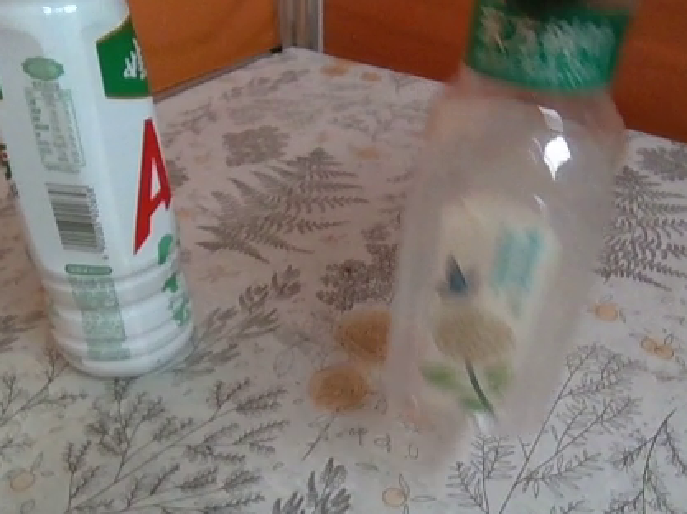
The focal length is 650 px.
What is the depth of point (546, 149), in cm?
17.3
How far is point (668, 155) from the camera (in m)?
0.50
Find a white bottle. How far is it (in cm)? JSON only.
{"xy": [84, 175], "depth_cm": 23.0}
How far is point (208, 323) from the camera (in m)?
0.33
